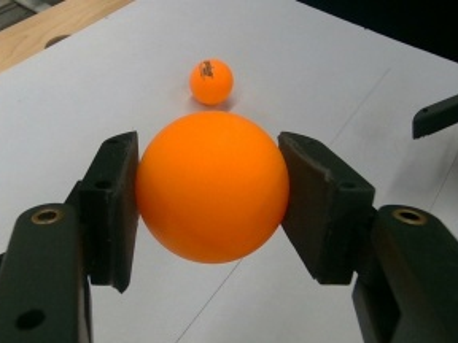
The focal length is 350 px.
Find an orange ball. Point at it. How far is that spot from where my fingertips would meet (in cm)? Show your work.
Where the fingertips would meet: pixel (200, 175), depth ≈ 10.8 cm
Orange ball: pixel (210, 83), depth ≈ 30.3 cm
Ahead = object depth − fingertip depth = 30.3 − 10.8 = 19.5 cm
Right of the fingertips ≈ 1.7 cm
Down from the fingertips ≈ -9.0 cm
Straight-line distance = √(ahead² + right² + down²) = √(19.5² + 1.7² + (-9.0)²) = 21.5 cm
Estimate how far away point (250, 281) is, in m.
0.23
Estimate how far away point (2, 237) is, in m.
0.24
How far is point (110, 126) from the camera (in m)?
0.31
